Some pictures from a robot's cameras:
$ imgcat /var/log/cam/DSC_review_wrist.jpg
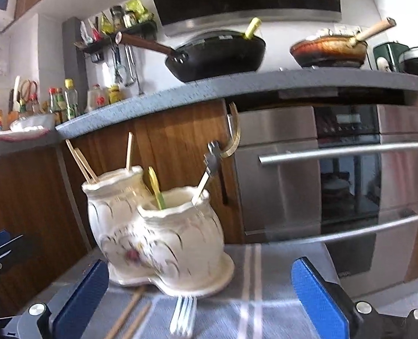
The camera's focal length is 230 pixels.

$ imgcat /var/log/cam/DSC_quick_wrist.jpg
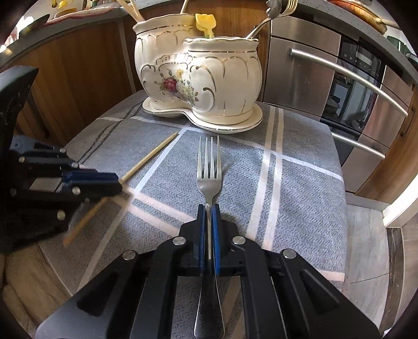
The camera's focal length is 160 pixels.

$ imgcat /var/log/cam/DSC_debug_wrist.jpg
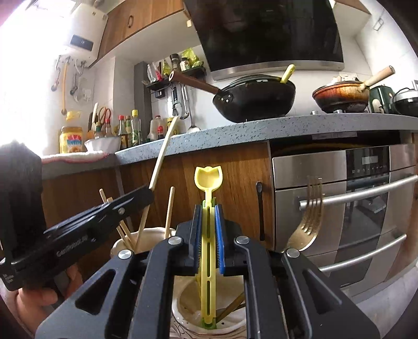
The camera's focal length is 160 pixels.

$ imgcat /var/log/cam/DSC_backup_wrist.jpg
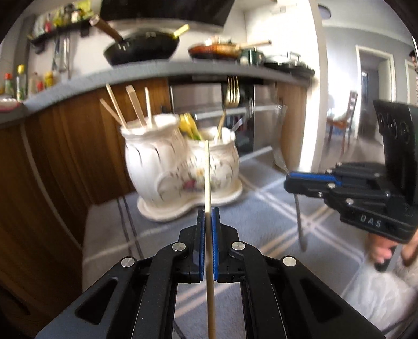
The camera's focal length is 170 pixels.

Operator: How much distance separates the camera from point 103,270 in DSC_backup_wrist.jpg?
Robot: approximately 16.0 centimetres
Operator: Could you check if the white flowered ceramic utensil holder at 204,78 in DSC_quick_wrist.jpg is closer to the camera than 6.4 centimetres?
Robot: no
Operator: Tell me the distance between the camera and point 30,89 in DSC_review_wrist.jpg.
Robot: approximately 76.7 centimetres
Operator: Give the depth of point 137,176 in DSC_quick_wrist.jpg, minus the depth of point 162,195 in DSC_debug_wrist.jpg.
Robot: -28.8 centimetres
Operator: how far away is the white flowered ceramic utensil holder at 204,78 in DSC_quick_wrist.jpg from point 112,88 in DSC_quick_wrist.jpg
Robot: approximately 46.8 centimetres
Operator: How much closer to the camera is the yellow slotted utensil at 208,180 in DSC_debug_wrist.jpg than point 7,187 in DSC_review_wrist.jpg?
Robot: 20.7 centimetres
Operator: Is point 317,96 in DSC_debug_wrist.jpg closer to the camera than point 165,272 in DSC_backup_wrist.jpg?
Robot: no
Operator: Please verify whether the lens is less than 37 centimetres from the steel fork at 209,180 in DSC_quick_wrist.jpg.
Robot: yes
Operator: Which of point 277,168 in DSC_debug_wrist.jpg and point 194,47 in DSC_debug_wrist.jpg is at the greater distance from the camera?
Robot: point 194,47 in DSC_debug_wrist.jpg
